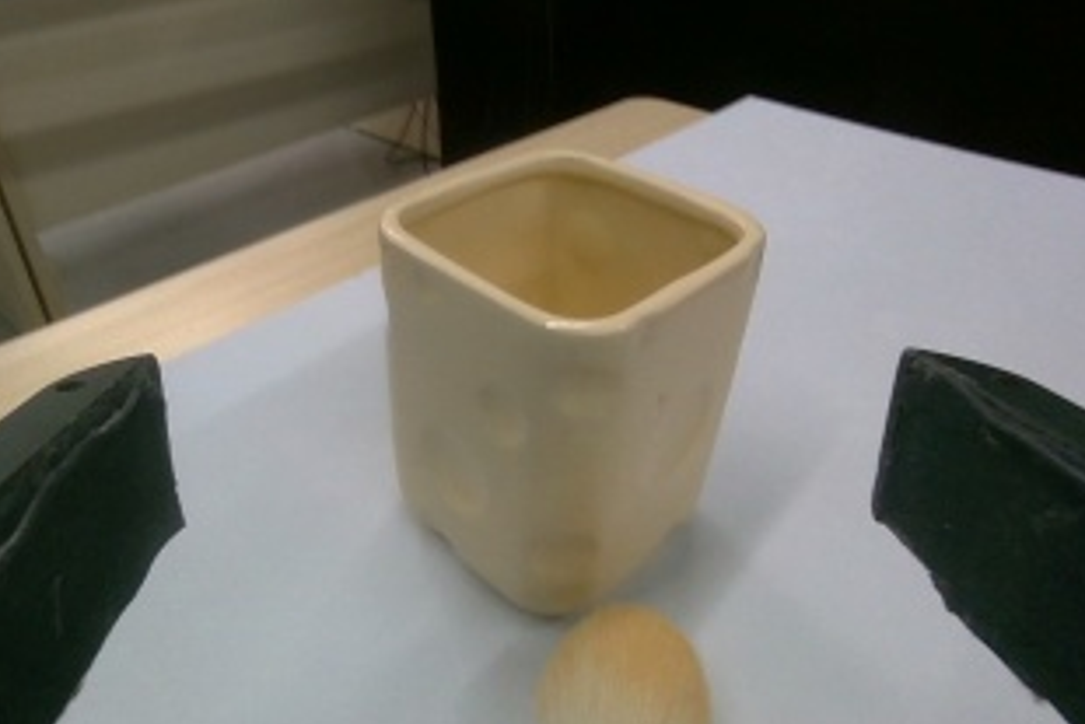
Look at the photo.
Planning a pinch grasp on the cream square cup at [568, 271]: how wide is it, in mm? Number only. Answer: 97
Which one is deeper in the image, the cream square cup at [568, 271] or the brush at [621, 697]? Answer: cream square cup
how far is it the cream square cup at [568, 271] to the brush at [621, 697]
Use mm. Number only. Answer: 133
